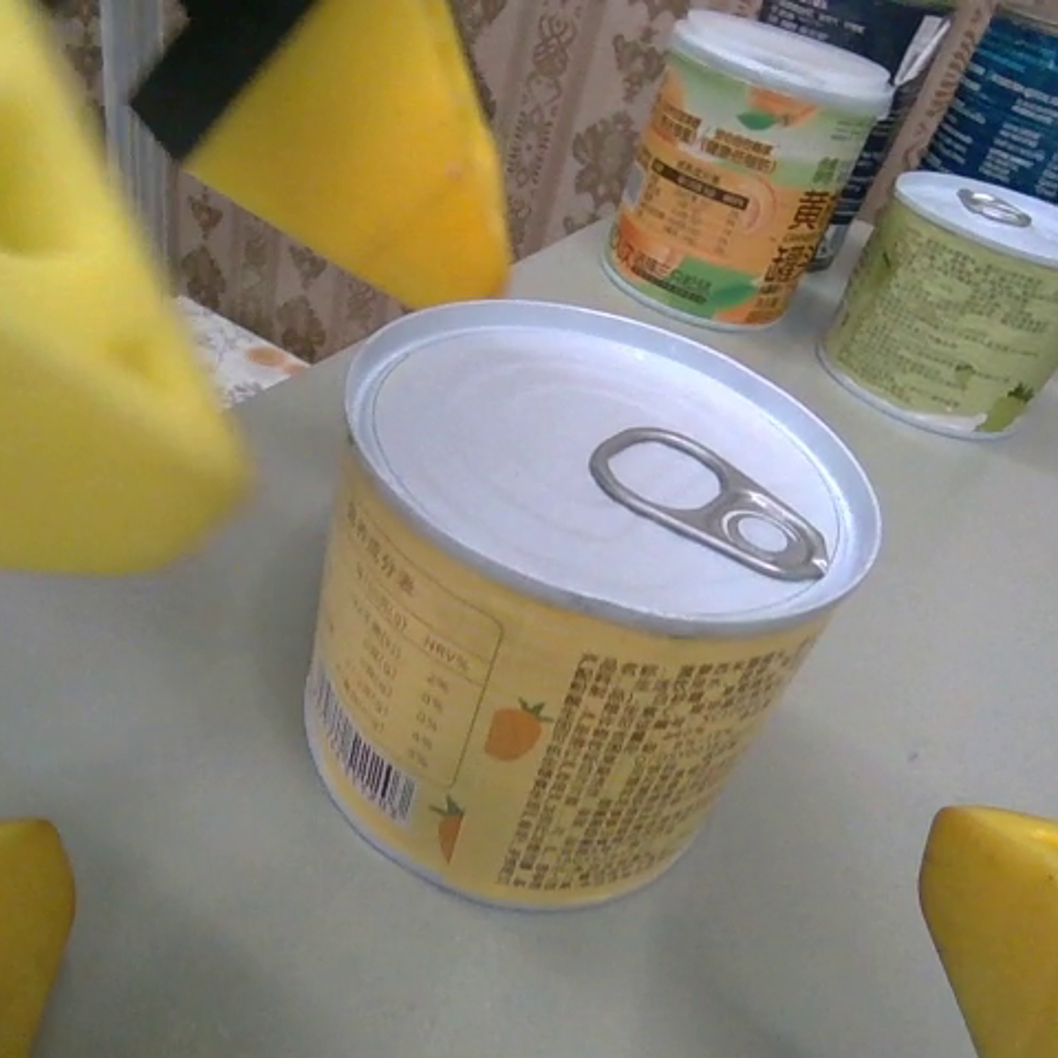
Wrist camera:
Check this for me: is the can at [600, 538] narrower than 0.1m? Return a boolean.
True
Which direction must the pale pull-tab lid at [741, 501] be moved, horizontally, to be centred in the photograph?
Left.
